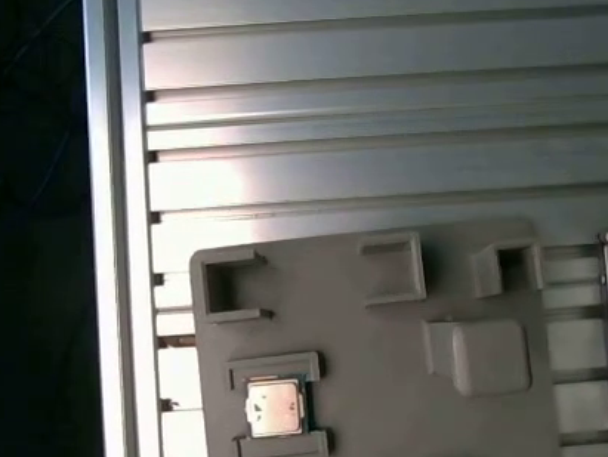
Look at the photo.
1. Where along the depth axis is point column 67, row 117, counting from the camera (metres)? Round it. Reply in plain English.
The distance between the lens and point column 67, row 117 is 1.26 m.
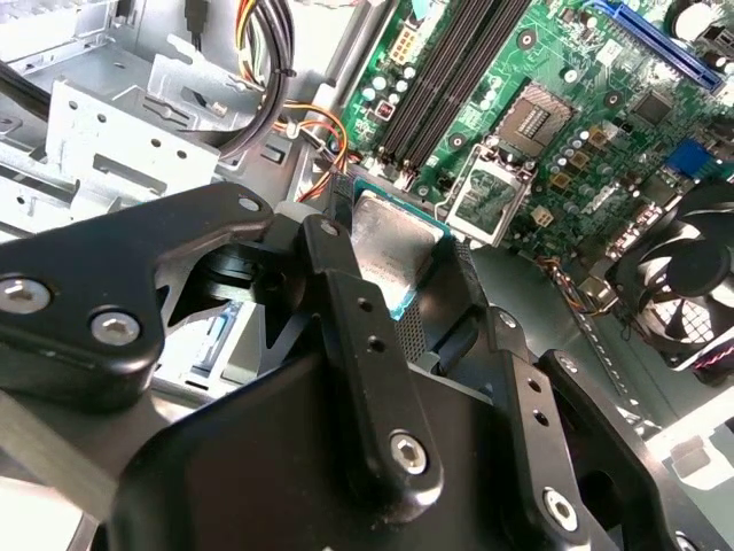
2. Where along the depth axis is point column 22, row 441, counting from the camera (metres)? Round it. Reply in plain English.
The distance between the lens and point column 22, row 441 is 0.06 m.
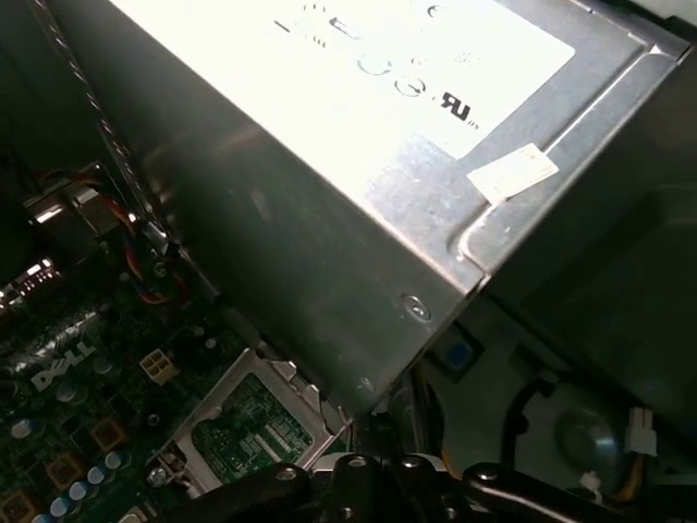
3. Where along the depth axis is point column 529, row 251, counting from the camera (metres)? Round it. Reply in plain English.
The distance between the lens and point column 529, row 251 is 0.19 m.
